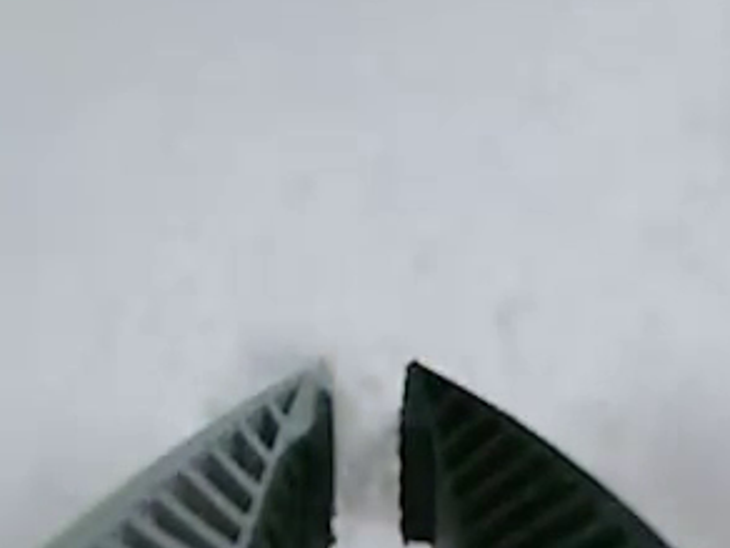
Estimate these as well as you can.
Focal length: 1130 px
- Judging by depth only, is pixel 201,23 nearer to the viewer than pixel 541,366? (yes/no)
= No.
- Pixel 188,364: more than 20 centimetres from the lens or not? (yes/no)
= Yes.
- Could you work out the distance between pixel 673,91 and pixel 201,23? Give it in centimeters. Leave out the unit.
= 14.8
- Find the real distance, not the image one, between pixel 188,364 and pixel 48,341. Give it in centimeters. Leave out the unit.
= 3.7
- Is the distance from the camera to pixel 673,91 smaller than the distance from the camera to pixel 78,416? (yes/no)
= No.
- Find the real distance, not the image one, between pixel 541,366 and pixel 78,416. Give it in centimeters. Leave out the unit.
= 10.4
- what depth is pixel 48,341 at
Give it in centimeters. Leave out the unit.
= 27.5
